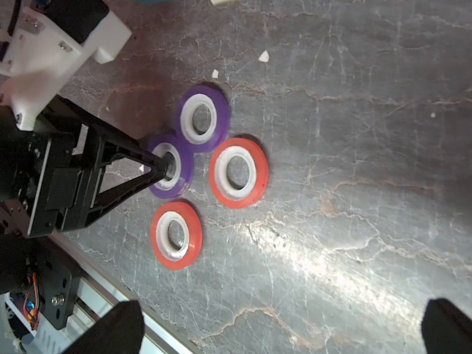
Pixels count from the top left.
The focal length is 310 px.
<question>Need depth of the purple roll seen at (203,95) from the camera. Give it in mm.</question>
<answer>256</answer>
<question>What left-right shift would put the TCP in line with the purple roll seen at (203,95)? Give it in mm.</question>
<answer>64 left</answer>
